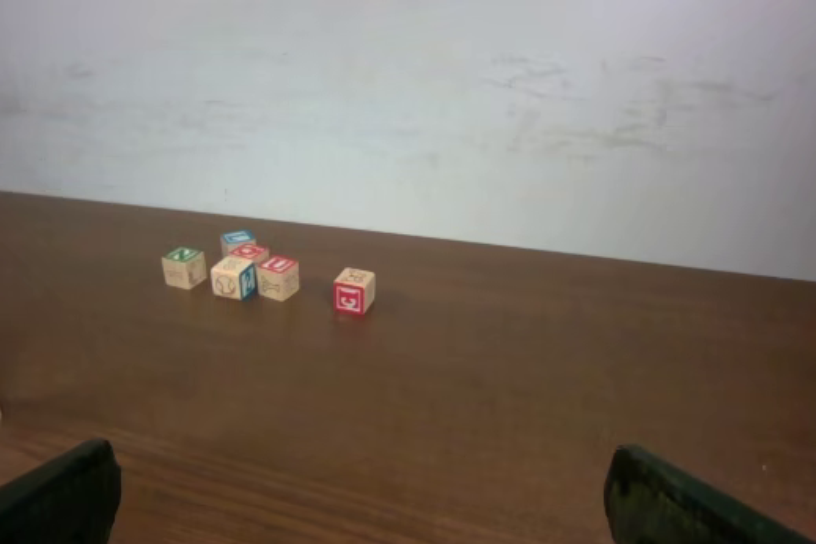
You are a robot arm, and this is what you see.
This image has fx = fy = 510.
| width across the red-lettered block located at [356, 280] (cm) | 3.8 |
